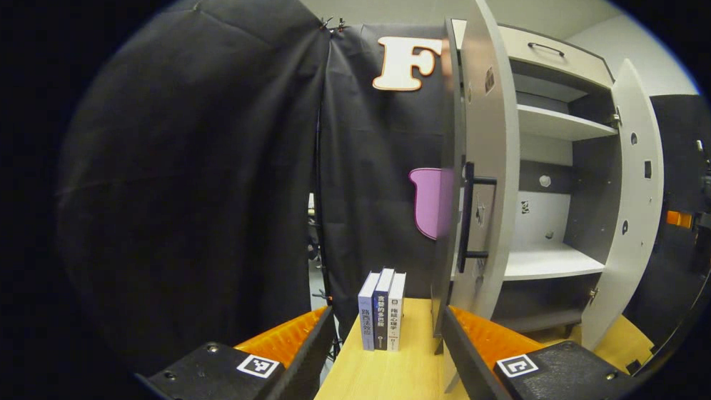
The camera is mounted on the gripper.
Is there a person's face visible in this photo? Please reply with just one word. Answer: No
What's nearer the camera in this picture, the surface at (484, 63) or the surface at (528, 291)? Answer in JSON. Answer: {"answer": "surface at (484, 63)"}
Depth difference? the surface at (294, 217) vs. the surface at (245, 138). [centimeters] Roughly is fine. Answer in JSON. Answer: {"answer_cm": 22}
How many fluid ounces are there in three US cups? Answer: Three US cups contain 24 US fluid ounces.
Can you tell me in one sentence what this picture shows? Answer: A wide-angle view shows a gripper with orange fingers facing a wooden surface with three upright books, next to an open cabinet and in front of black curtains.
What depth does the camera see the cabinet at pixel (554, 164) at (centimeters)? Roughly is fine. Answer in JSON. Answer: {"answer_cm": 57}
